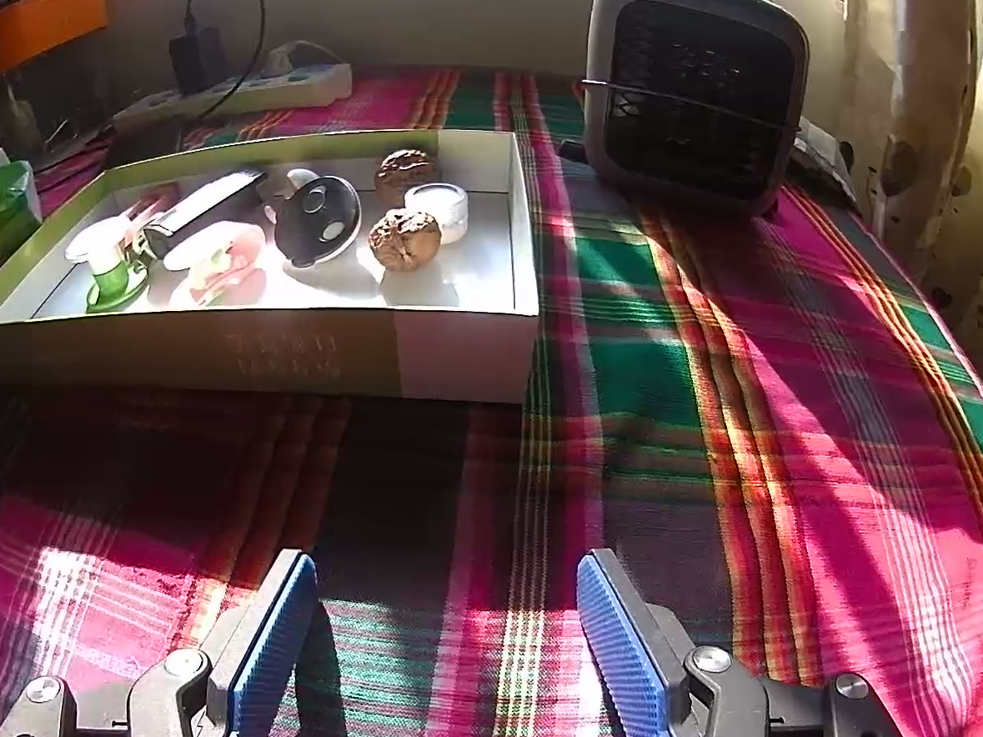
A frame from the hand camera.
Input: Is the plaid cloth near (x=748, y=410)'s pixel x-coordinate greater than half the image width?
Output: yes
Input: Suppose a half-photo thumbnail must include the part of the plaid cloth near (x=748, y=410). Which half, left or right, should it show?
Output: right
